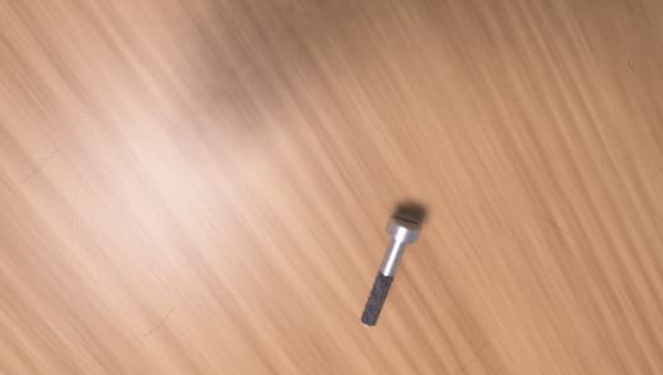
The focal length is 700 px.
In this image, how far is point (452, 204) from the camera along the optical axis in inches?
6.08

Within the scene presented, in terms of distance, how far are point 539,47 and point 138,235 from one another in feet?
0.32

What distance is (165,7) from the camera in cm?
14.2

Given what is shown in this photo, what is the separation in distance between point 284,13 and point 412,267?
63mm

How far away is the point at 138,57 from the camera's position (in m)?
0.15

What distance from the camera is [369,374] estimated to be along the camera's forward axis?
0.566 ft

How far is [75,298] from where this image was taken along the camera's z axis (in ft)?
0.55

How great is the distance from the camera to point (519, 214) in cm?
15.5

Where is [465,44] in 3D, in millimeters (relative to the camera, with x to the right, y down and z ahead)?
(27, -29, 142)

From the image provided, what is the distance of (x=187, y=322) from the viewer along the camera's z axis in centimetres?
16.9

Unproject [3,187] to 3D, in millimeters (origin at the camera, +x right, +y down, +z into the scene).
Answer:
(-73, 0, 158)

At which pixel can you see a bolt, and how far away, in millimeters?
(390,263), 154 millimeters

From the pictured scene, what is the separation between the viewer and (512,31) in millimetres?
140

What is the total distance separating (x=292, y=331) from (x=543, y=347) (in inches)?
2.41
